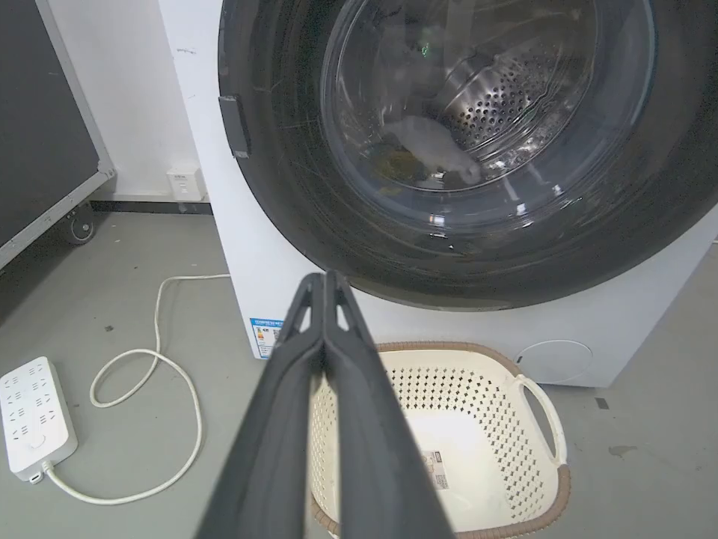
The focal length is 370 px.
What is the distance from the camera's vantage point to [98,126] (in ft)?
3.228

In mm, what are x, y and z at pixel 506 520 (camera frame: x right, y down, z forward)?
(192, 327, 487)

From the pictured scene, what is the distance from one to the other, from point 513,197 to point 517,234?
0.179 ft

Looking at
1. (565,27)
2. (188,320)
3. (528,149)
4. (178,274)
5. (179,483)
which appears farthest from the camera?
(178,274)

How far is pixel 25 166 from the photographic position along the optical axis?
773mm

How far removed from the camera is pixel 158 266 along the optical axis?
951mm

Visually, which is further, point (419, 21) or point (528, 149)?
point (528, 149)

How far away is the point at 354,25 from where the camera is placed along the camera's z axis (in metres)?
0.341

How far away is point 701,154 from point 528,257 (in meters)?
0.176

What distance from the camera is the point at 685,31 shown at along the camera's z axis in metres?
0.293

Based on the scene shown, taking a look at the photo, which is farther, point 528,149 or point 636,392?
point 636,392

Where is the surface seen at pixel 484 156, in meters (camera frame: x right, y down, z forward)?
(0.147, -0.133, 0.440)

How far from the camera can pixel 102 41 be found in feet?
2.736

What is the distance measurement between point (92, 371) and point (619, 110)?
936 mm

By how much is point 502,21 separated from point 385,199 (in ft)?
0.712

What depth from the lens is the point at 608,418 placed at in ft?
2.044

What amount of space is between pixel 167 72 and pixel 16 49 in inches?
12.72

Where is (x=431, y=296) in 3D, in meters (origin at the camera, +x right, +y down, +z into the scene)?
(0.092, 0.035, 0.477)

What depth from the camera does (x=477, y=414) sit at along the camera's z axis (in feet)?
1.949

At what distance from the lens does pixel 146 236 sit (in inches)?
41.96

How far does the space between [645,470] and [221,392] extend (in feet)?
2.259

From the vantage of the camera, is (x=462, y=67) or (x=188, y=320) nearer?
(x=462, y=67)

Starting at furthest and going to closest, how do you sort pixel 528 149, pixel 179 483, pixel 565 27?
1. pixel 179 483
2. pixel 528 149
3. pixel 565 27
